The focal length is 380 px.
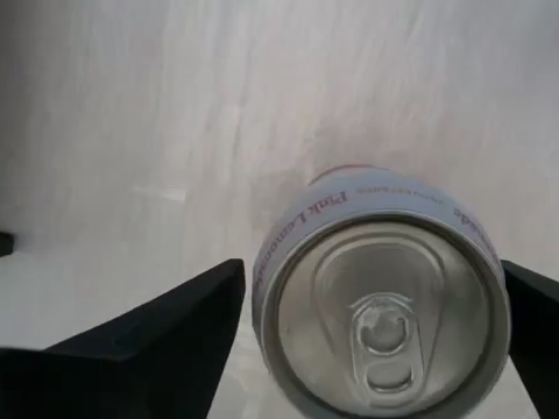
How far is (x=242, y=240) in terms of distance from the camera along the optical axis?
0.205 metres

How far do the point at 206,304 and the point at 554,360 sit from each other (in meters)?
0.074

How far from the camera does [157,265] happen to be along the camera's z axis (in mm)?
213

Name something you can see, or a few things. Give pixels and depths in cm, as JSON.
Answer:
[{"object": "pink lemonade can", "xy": [382, 315], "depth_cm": 8.2}]

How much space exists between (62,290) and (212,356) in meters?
0.170

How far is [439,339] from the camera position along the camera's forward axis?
0.082 m

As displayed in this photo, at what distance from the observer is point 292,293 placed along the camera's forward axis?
0.276 feet

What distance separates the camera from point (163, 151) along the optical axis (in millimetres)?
203

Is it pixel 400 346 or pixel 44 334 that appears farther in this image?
pixel 44 334

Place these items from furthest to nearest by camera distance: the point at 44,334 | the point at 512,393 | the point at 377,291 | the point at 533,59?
the point at 44,334
the point at 512,393
the point at 533,59
the point at 377,291

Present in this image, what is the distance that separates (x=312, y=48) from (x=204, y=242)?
115 mm

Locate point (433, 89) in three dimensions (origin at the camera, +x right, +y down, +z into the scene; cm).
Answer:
(7.7, -6.0, 18.1)

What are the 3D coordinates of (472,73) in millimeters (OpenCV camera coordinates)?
(96, -67, 178)

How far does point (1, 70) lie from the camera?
206 mm

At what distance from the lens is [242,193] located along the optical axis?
0.201 metres

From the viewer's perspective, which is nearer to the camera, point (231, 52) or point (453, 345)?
point (453, 345)

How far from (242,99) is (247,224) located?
2.52 inches

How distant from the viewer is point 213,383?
0.090 m
